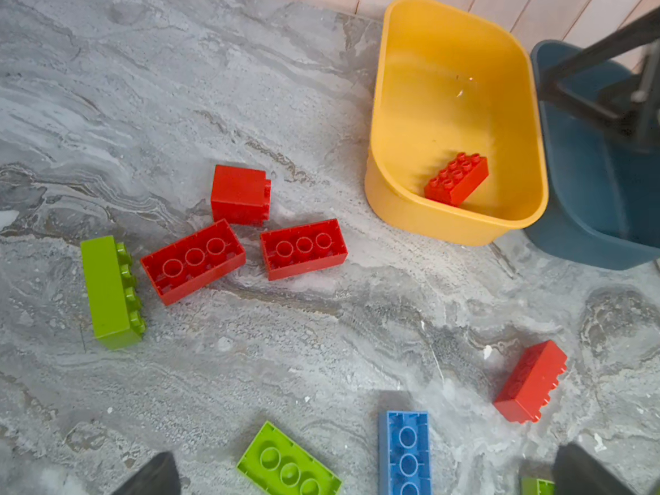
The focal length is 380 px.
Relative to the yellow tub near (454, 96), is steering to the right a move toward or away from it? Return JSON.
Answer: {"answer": "toward"}
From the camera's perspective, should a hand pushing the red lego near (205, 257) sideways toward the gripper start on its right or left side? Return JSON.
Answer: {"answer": "left"}
